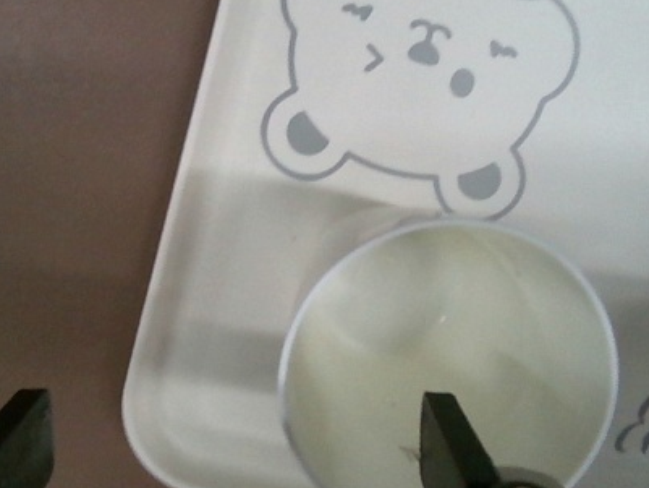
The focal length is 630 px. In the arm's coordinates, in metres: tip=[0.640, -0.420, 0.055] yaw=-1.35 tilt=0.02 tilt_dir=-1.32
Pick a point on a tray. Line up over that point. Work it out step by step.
Tray: pixel (434, 44)
Where the gripper would land: (243, 349)
Error right in the picture ≈ 0.067 m
Error up in the picture ≈ 0.105 m
Picture right, in the arm's axes = (cos(yaw), sin(yaw)) = (cos(-1.35), sin(-1.35)) = (0.219, -0.976)
Picture up, in the arm's axes = (-sin(yaw), cos(yaw)) = (0.976, 0.219)
Move = error right × picture right + error up × picture up = 0.067 × (0.219, -0.976) + 0.105 × (0.976, 0.219) = (0.117, -0.042) m
New position = tip + move = (0.640, -0.420) + (0.117, -0.042) = (0.757, -0.462) m
Distance to move = √(0.117² + (-0.042)²) = 0.124 m
Lined up to begin with (within 0.02 m)? 0.124 ≥ 0.02, so no
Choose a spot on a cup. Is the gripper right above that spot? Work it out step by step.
Cup: pixel (470, 310)
Where the gripper would land: (243, 349)
Error right in the picture ≈ 0.080 m
Error up in the picture ≈ 0.014 m
Picture right, in the arm's axes = (cos(yaw), sin(yaw)) = (cos(-1.35), sin(-1.35)) = (0.219, -0.976)
Picture up, in the arm's axes = (-sin(yaw), cos(yaw)) = (0.976, 0.219)
Move = error right × picture right + error up × picture up = 0.080 × (0.219, -0.976) + 0.014 × (0.976, 0.219) = (0.031, -0.075) m
New position = tip + move = (0.640, -0.420) + (0.031, -0.075) = (0.671, -0.495) m
Distance to move = √(0.031² + (-0.075)²) = 0.081 m
Lined up (within 0.02 m)? 0.081 ≥ 0.02, so no
